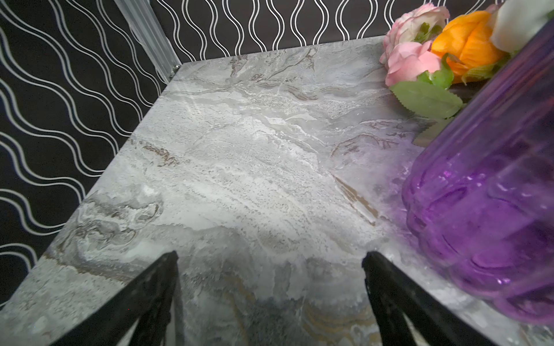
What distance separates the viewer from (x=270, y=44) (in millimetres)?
398

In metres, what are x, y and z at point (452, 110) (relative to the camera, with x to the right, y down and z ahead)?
(0.151, -0.040, 0.162)

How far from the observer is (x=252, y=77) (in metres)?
0.32

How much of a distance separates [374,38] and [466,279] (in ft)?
1.12

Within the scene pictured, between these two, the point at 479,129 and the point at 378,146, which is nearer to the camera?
the point at 479,129

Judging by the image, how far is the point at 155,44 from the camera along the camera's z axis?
39.9cm

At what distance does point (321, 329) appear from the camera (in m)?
0.12

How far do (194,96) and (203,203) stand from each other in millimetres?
193

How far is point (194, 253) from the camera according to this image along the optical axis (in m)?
0.16

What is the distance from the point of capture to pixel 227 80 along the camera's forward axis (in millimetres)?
323

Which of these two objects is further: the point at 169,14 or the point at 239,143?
the point at 169,14

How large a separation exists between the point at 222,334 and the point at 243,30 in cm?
43.6

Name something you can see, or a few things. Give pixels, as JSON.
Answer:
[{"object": "purple glass vase", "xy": [486, 194]}]

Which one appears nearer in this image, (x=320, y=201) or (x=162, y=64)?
(x=320, y=201)

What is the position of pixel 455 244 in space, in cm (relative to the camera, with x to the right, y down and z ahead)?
(9.7, 4.1, 10.3)

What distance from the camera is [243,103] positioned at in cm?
27.6

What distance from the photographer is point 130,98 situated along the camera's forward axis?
359 mm

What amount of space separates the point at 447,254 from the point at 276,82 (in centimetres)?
26.1
